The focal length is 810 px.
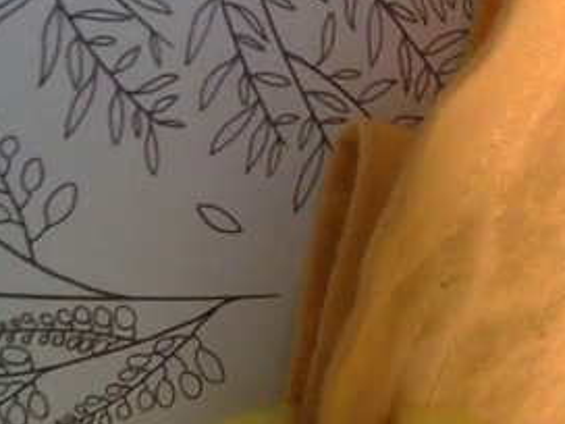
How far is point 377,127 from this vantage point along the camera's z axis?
0.314ft

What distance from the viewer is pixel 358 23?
9.3 centimetres

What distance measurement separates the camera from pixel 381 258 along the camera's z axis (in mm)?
90

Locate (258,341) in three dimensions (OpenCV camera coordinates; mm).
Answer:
(-3, 15, 98)

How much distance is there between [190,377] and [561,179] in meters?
0.050

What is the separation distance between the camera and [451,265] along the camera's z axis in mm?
95

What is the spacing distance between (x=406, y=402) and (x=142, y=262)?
0.033 m

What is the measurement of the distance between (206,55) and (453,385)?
1.92 inches

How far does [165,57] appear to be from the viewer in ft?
0.287

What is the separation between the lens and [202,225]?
0.093 meters

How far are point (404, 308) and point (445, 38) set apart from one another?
0.109 ft

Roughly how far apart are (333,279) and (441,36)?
0.106 feet

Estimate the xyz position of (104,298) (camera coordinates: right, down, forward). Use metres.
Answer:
(-0.019, 0.009, 0.091)

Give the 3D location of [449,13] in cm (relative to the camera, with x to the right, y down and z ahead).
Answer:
(2.0, -2.4, 9.6)

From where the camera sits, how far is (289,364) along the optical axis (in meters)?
0.100

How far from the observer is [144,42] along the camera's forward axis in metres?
0.086

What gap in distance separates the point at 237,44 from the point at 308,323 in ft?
0.111

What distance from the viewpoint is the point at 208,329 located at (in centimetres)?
9.6
